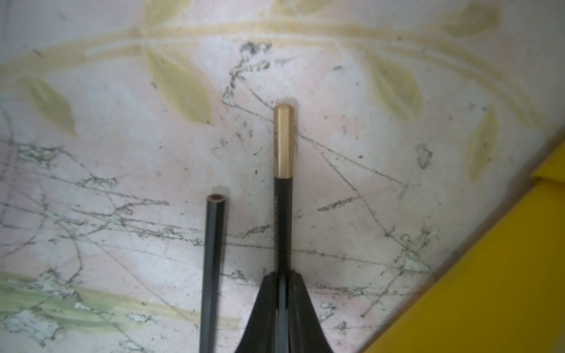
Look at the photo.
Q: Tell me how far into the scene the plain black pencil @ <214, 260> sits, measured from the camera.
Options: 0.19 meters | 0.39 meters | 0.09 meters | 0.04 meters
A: 0.09 meters
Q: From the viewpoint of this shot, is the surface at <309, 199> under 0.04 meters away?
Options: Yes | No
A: No
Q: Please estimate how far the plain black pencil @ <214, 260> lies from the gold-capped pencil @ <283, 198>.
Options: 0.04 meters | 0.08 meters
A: 0.04 meters
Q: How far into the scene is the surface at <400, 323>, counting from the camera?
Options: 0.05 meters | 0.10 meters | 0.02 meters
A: 0.10 meters
